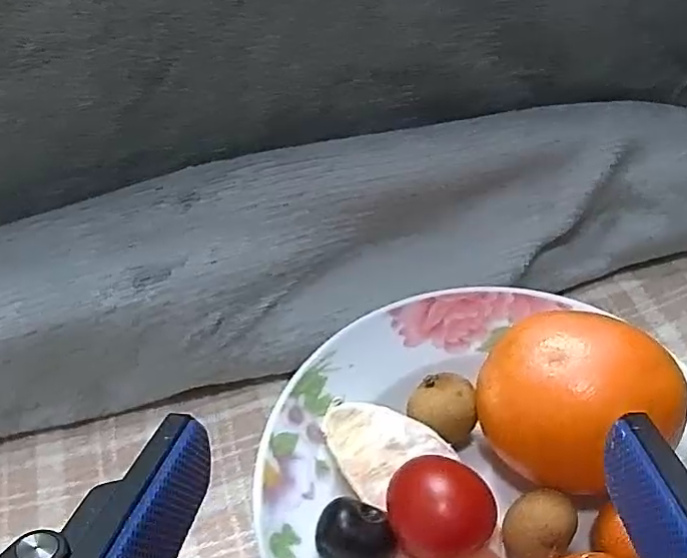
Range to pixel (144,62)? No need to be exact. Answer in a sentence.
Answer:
From the lens, pixel (144,62) is about 21 cm away.
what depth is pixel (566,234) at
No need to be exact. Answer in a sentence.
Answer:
In camera coordinates, pixel (566,234) has a depth of 29 cm.
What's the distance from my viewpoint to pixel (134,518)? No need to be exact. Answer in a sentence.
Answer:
Measured from the camera, pixel (134,518) is 9 cm away.
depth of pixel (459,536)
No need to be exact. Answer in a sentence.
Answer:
From the viewpoint of this photo, pixel (459,536) is 16 cm away.
